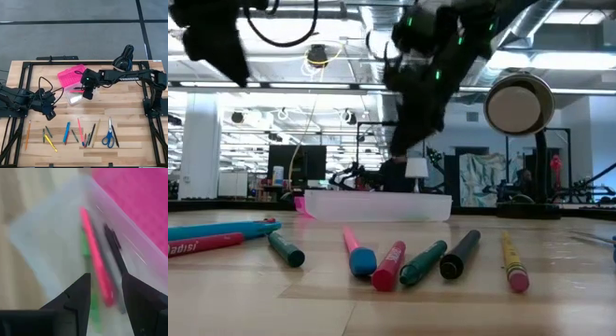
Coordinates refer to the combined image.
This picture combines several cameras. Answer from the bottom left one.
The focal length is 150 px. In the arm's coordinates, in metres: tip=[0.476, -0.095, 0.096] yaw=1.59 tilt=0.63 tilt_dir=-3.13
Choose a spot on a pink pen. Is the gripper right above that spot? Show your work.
Pink pen: pixel (94, 261)
Going straight down, the gripper lands at: (99, 286)
Gap right in the picture ≈ -0.006 m
Gap up in the picture ≈ 0.032 m
Picture right, in the arm's axes = (cos(yaw), sin(yaw)) = (cos(1.59), sin(1.59)) = (-0.019, 1.000)
Picture up, in the arm's axes = (-sin(yaw), cos(yaw)) = (-1.000, -0.019)
Move = gap right × picture right + gap up × picture up = -0.006 × (-0.019, 1.000) + 0.032 × (-1.000, -0.019) = (-0.032, -0.007) m
New position = tip + move = (0.476, -0.095) + (-0.032, -0.007) = (0.444, -0.102) m
Distance to move = √((-0.032)² + (-0.007)²) = 0.033 m
Lined up (within 0.02 m)? 0.033 ≥ 0.02, so no
